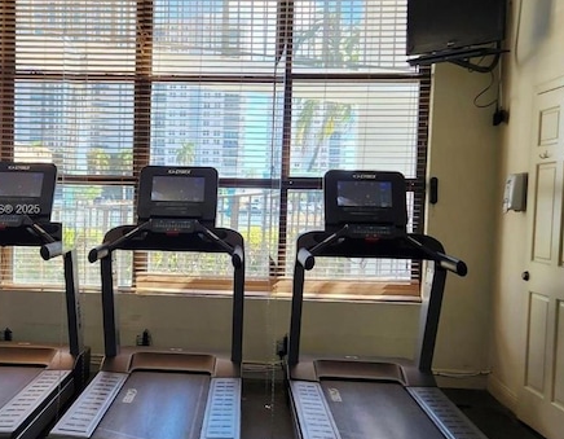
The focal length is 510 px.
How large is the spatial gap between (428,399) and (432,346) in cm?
42

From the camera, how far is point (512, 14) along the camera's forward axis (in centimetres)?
364

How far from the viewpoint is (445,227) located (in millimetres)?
3931

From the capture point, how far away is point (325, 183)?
3.43 metres

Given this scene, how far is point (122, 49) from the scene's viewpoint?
13.3ft

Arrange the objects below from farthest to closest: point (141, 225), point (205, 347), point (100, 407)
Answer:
point (205, 347) > point (141, 225) > point (100, 407)

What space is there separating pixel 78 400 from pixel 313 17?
3.13m

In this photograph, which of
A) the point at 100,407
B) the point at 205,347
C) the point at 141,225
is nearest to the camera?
the point at 100,407

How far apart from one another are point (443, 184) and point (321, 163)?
96 cm

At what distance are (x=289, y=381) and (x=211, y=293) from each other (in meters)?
1.09

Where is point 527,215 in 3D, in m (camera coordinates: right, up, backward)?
(1.66, 0.03, -3.41)

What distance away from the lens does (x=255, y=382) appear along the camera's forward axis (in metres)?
3.90

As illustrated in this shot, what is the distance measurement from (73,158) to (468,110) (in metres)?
3.15

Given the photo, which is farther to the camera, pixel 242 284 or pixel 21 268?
pixel 21 268

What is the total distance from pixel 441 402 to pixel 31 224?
2.87m

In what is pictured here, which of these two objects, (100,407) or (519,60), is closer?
(100,407)

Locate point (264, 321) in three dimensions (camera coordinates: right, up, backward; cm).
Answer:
(-13, -80, -403)

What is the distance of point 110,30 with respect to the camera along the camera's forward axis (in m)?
4.07

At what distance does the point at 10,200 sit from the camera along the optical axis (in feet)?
11.6

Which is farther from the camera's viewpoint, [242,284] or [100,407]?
[242,284]

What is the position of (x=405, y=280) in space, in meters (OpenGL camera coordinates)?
(0.99, -0.49, -4.07)

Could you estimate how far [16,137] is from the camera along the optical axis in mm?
4168

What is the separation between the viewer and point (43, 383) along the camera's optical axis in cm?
322
